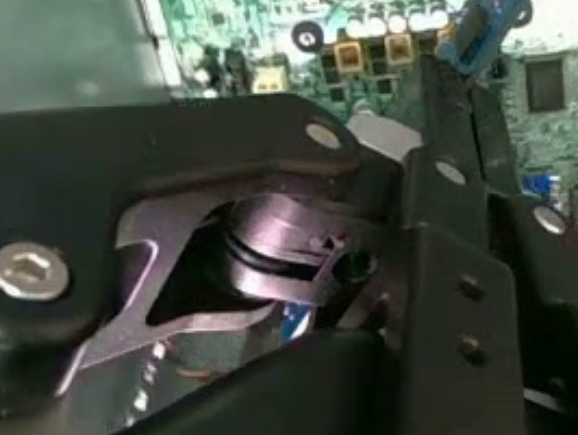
**Question:** depth from camera for the spot at pixel (40, 1)
A: 23.7 cm B: 16.3 cm C: 11.2 cm D: 7.7 cm
**Answer:** A: 23.7 cm

**Question:** Estimate depth: the spot at pixel (237, 201).
A: 33.9 cm B: 23.4 cm C: 16.1 cm D: 11.1 cm
**Answer:** D: 11.1 cm

**Question:** If you measured from the camera, how much farther would the spot at pixel (535, 207) be than the spot at pixel (29, 251)?
A: 5.0 cm B: 10.0 cm C: 2.5 cm
**Answer:** A: 5.0 cm

**Question:** How far off is the spot at pixel (259, 305) from whoever took this picture?
A: 7.7 cm B: 5.1 cm C: 3.4 cm D: 11.5 cm
**Answer:** D: 11.5 cm

**Question:** Along the viewing direction, how far away is the spot at pixel (383, 18)?
A: 29.5 cm B: 15.6 cm
**Answer:** A: 29.5 cm

**Question:** For this image, determine the depth of the spot at pixel (157, 268).
A: 10.3 cm B: 19.9 cm
**Answer:** A: 10.3 cm

